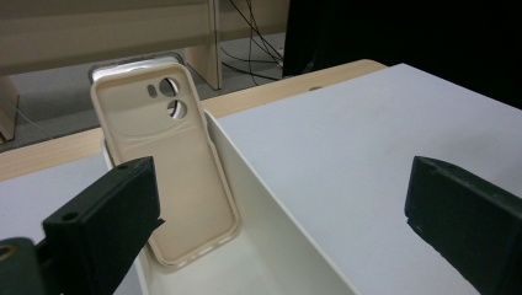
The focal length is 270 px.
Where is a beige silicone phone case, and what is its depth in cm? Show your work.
Position in the image: (153, 122)
Endpoints: (134, 70), (198, 256)
Apparent size = √((198 - 134)² + (256 - 70)²) = 197 px
Real size ≈ 17.3 cm
Depth = focal length × real size / apparent size = 270 × 17.3 / 197 = 23.7 cm
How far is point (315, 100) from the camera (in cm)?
48.7
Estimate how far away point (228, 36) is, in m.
1.674
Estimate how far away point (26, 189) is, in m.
0.302
